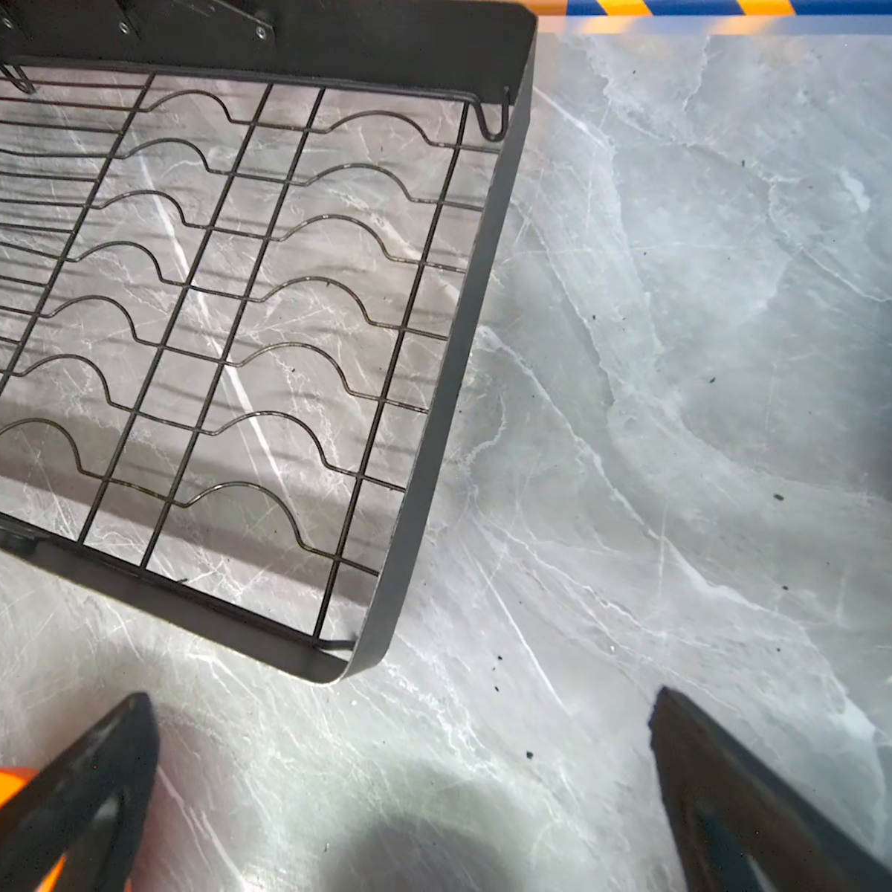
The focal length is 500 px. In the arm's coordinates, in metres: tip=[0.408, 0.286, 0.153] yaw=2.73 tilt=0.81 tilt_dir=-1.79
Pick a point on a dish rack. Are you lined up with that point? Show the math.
Dish rack: at (95, 305)
Spot straight below the gripper: (459, 656)
Gap right in the image ≈ -0.217 m
Gap up in the image ≈ 0.189 m
Image right, in the arm's axes = (cos(yaw), sin(yaw)) = (cos(2.73), sin(2.73)) = (-0.916, 0.400)
Image up, in the arm's axes = (-sin(yaw), cos(yaw)) = (-0.400, -0.916)
Move = gap right × image right + gap up × image up = -0.217 × (-0.916, 0.400) + 0.189 × (-0.400, -0.916) = (0.123, -0.260) m
Goal = tip + move = (0.408, 0.286) + (0.123, -0.260) = (0.531, 0.026) m
Distance to move = √(0.123² + (-0.260)²) = 0.288 m
Lined up (within 0.02 m)? 0.288 ≥ 0.02, so no
